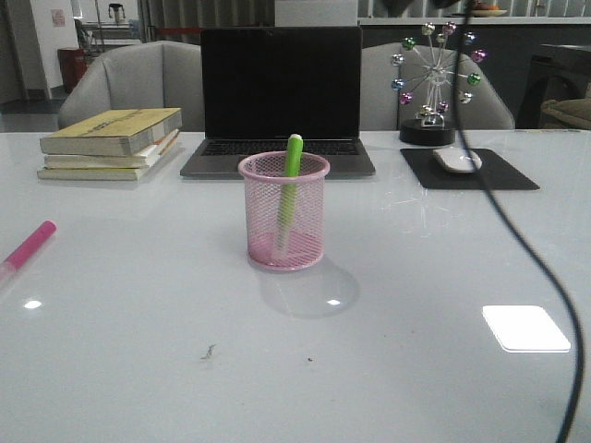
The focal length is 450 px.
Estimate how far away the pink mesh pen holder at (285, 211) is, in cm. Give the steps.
Edges: (285, 151), (285, 271)
Physical size: about 12.4 cm
Size in pixels = 271 - 151 = 120 px
Distance from the camera = focal length * physical size / size in pixels = 450 * 12.4 / 120 = 46.5 cm
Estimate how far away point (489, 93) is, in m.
1.04
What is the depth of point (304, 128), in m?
0.88
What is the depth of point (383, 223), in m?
0.55
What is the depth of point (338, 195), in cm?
63.9
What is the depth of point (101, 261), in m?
0.47
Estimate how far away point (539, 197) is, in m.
0.62
